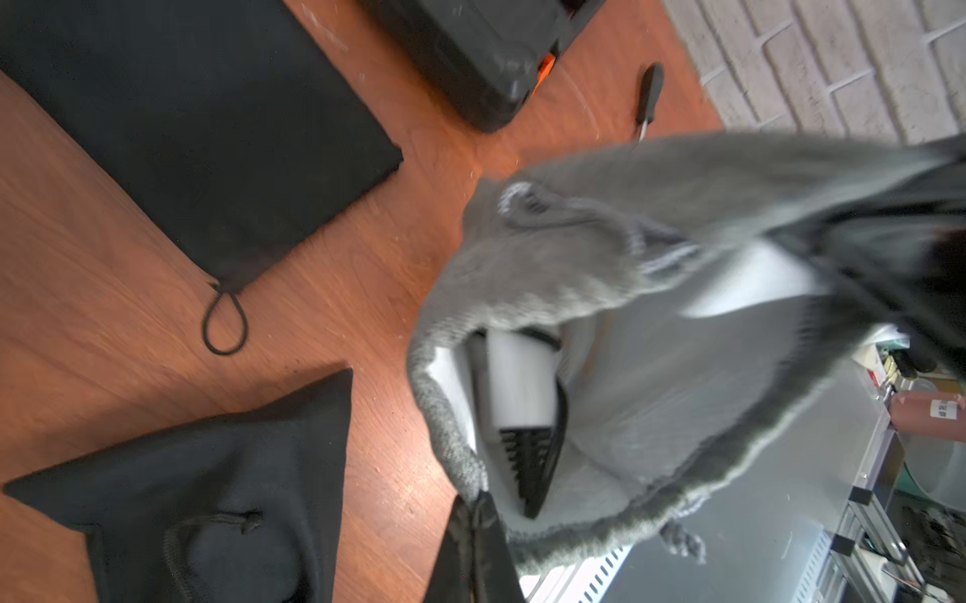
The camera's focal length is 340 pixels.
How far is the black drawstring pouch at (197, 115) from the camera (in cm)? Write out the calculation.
Real size ≈ 20.3 cm
Edges: (114, 178), (308, 34)
Size in pixels = √((308 - 114)² + (178 - 34)²) = 242 px
Depth = focal length · real size / size in pixels = 340 · 20.3 / 242 = 28.5 cm
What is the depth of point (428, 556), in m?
0.344
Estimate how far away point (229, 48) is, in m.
0.302
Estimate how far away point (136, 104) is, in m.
0.276
